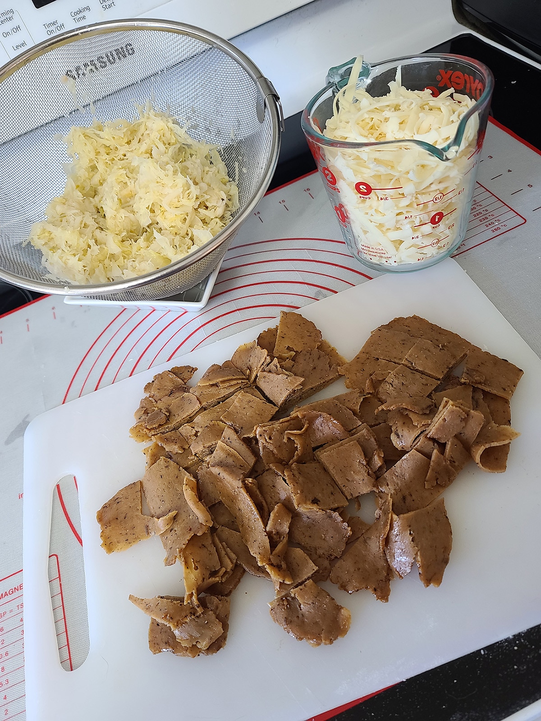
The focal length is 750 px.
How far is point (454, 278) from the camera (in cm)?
48.9
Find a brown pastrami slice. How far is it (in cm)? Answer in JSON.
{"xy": [420, 542], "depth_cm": 38.8}
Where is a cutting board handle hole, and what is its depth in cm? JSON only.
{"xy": [68, 575], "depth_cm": 43.9}
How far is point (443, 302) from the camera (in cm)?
48.4
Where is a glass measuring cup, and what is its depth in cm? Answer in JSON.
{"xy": [402, 172], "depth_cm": 42.5}
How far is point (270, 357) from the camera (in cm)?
47.2
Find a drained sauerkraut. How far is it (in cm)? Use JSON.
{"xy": [133, 200], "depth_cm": 52.3}
